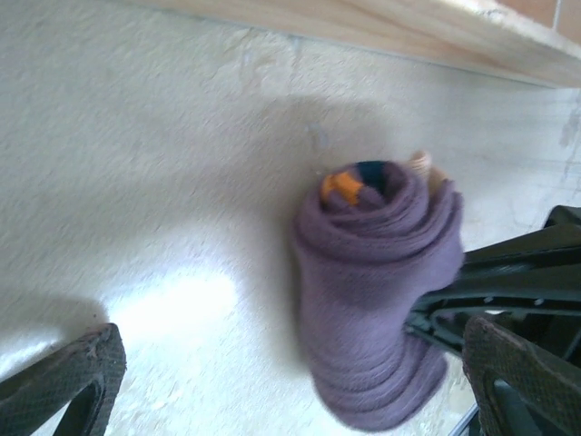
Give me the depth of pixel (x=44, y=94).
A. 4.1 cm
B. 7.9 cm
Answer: B
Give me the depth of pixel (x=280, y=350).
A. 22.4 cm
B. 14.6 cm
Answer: B
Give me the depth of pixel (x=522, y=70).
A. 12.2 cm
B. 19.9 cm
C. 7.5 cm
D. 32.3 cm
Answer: B
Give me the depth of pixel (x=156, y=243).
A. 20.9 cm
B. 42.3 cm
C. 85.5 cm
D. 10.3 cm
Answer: D
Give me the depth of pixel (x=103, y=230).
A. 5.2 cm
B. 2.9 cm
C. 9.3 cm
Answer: C
